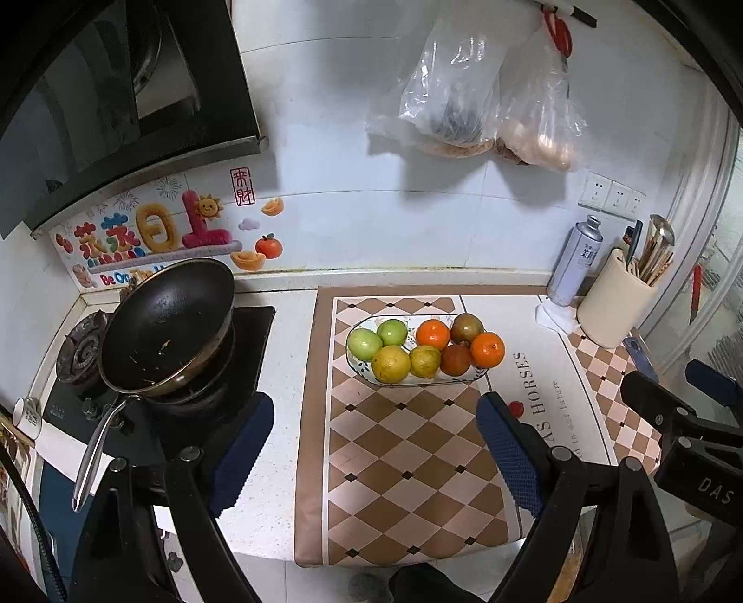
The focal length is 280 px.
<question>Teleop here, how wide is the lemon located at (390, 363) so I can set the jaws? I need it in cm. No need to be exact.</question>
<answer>I'd say 6 cm.</answer>
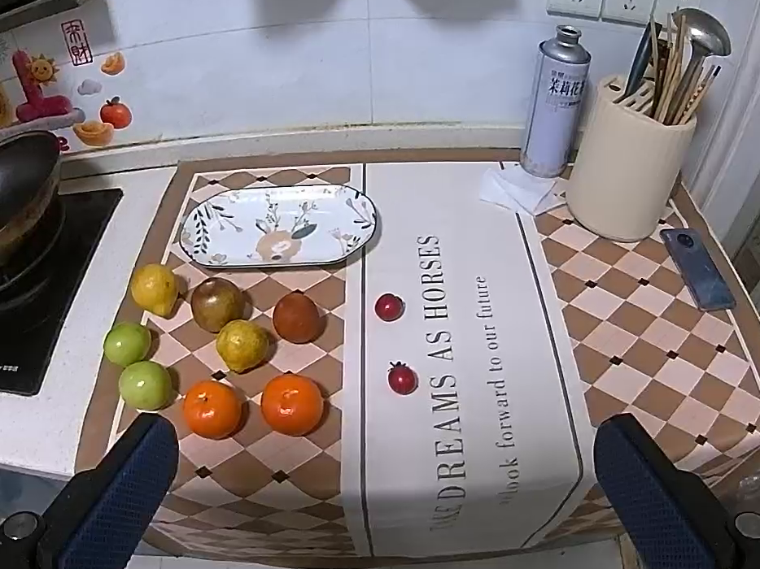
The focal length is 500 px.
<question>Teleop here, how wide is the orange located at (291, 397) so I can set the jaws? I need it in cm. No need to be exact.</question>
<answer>I'd say 6 cm.</answer>
